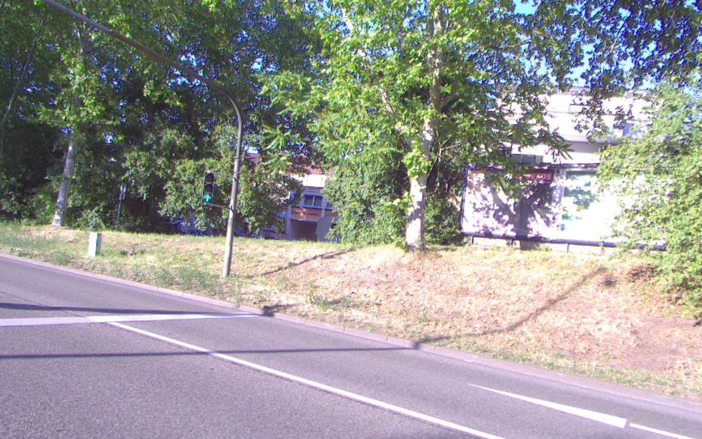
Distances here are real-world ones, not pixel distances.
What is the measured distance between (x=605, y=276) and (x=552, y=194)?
673cm

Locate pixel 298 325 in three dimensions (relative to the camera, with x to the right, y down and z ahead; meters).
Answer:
(-1.05, 2.08, 10.42)

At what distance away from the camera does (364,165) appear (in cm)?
1910

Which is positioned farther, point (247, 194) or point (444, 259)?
point (247, 194)

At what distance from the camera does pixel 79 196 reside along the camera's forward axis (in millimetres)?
34068

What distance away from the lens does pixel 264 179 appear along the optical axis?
2858 cm

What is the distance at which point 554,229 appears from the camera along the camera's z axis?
1908 centimetres

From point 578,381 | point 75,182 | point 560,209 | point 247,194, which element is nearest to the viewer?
point 578,381

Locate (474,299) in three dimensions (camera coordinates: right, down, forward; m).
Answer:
(3.13, 1.93, 12.75)

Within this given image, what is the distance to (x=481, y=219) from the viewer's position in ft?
68.5

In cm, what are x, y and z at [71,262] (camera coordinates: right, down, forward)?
(-878, 132, 1674)

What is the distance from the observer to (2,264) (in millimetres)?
16191

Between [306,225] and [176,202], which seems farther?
[306,225]

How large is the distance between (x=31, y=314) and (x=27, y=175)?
41051mm

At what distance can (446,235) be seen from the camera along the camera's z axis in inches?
825

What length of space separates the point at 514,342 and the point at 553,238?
1037 cm

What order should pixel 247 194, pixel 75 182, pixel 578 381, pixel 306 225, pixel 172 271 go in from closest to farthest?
pixel 578 381 < pixel 172 271 < pixel 247 194 < pixel 75 182 < pixel 306 225

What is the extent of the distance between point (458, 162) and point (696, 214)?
494 inches

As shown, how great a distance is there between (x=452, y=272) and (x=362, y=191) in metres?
8.81

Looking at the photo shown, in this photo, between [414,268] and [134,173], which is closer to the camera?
[414,268]

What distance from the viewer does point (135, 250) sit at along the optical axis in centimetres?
1933

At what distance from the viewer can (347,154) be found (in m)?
23.6

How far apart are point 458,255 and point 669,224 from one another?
644 cm
